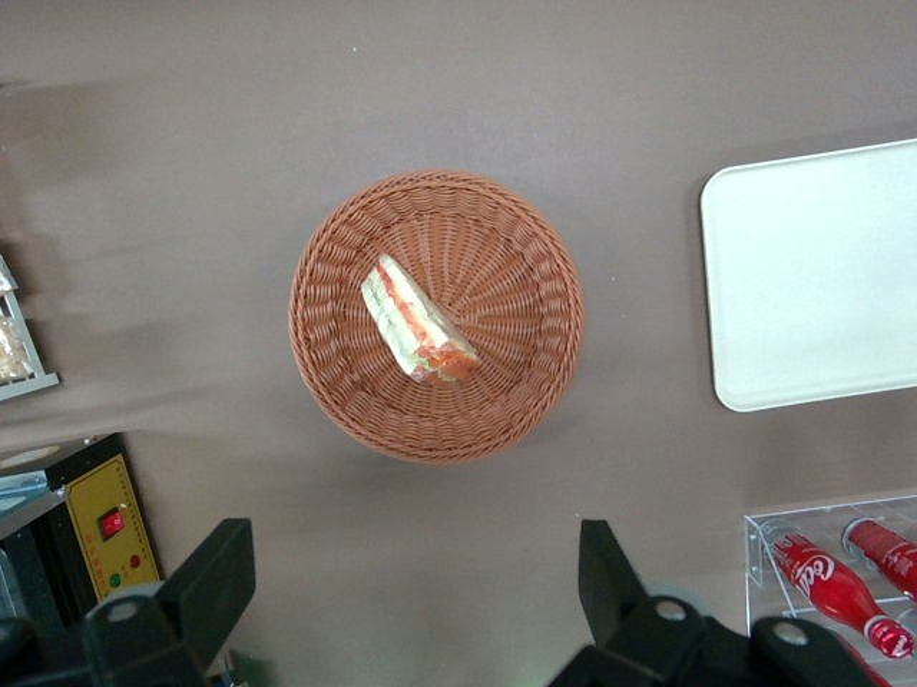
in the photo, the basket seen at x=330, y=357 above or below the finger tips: Above.
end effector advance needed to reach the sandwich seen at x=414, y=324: 33.9 cm.
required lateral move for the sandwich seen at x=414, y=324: Left.
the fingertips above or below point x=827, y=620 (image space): Above.
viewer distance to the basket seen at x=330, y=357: 58.0 cm.
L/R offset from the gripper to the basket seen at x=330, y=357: Left: 12.3 cm.
